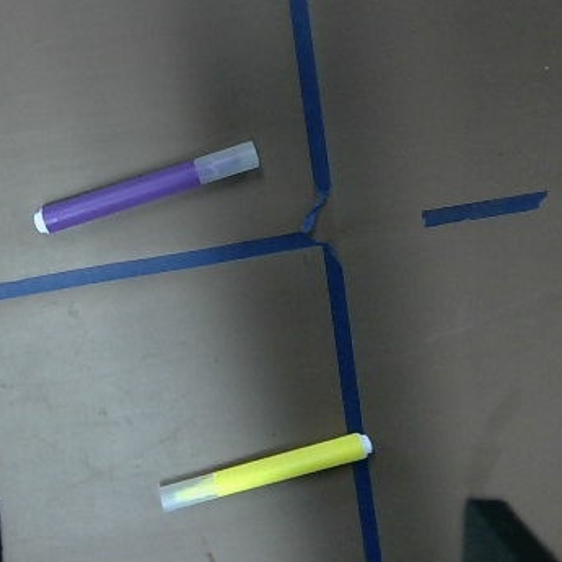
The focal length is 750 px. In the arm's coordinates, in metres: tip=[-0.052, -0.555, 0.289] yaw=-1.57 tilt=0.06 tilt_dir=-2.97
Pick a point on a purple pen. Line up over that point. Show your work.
Purple pen: pixel (181, 178)
Spot straight below the gripper: (192, 257)
Gap right in the image ~ -0.006 m
Gap up in the image ~ 0.048 m
Image right, in the arm's axes = (cos(yaw), sin(yaw)) = (cos(-1.57), sin(-1.57)) = (0.001, -1.000)
Image up, in the arm's axes = (-sin(yaw), cos(yaw)) = (1.000, 0.001)
Move = gap right * image right + gap up * image up = -0.006 * (0.001, -1.000) + 0.048 * (1.000, 0.001) = (0.048, 0.006) m
Target = tip + move = (-0.052, -0.555) + (0.048, 0.006) = (-0.004, -0.549) m
Distance to move = sqrt(0.048**2 + 0.006**2) = 0.048 m
Lined up to begin with (within 0.02 m)? 0.048 >= 0.02, so no
